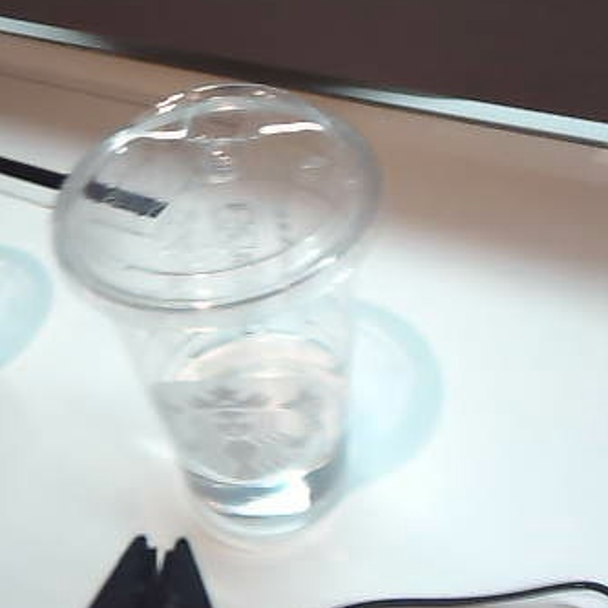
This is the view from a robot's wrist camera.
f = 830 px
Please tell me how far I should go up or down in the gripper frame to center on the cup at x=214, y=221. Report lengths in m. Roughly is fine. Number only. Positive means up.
-0.03
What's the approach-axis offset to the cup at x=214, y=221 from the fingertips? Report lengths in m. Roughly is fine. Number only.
0.14
